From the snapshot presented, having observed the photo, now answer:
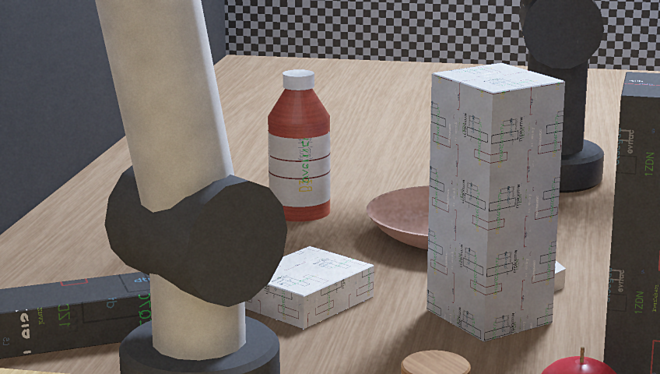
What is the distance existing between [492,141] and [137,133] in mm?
266

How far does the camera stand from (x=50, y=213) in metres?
1.30

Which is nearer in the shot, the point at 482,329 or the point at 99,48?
the point at 482,329

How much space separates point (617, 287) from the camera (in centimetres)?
89.1

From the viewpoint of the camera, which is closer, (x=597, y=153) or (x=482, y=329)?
(x=482, y=329)

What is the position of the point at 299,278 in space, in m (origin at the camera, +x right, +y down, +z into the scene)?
(-0.024, 0.073, 1.056)

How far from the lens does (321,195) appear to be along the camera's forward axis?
127.5 centimetres

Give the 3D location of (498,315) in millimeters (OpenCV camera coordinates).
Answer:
(128, 98, 1008)

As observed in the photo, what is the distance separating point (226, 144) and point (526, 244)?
263 millimetres

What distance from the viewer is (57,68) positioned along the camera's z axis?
53.51 inches

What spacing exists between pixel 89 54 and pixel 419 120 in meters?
0.42

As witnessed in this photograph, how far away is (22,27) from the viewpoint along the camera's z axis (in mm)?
1270

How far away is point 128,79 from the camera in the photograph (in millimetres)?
828

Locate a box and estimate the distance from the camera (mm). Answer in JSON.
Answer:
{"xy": [493, 198], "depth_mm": 974}

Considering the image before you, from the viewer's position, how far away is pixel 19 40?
4.143 ft

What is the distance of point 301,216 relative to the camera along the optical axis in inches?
50.11

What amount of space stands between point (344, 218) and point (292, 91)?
0.13 m

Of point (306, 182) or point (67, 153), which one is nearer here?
point (306, 182)
